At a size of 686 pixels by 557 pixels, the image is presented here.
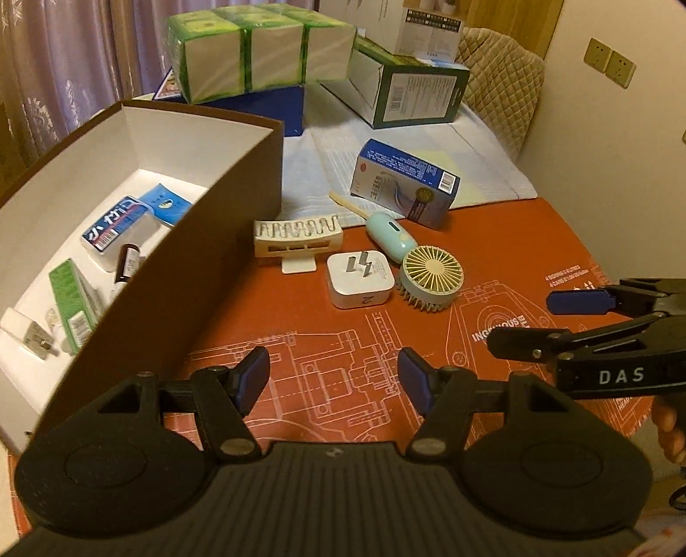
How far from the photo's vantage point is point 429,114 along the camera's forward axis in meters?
0.544

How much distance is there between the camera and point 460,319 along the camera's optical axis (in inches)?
12.40

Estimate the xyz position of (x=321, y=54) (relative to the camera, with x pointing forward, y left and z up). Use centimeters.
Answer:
(37.7, 2.8, 31.3)

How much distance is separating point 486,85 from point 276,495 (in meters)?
0.932

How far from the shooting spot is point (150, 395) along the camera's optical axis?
7.4cm

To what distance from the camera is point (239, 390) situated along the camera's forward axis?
0.324ft

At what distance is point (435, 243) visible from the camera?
1.234 feet

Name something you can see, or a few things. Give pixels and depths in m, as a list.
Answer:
- round mint handheld fan (425, 276): 0.300 m
- brown cardboard box (175, 267): 0.198 m
- white square plug adapter (361, 279): 0.295 m
- cream ribbed rack (298, 234): 0.302 m

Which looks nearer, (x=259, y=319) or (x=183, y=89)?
(x=259, y=319)

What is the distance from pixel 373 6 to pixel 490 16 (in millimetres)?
390

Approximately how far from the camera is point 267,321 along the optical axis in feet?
0.944

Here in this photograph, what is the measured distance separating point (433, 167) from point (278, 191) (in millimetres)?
177

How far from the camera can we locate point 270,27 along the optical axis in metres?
0.311

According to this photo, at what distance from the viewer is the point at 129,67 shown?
91.0 cm

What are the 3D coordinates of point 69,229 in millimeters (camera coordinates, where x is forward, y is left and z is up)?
(296, 339, 59)

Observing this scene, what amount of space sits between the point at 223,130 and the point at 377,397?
0.301 meters

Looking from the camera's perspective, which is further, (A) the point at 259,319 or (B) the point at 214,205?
(A) the point at 259,319

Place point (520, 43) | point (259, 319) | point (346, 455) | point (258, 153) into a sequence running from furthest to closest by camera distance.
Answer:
point (520, 43) > point (259, 319) > point (258, 153) > point (346, 455)
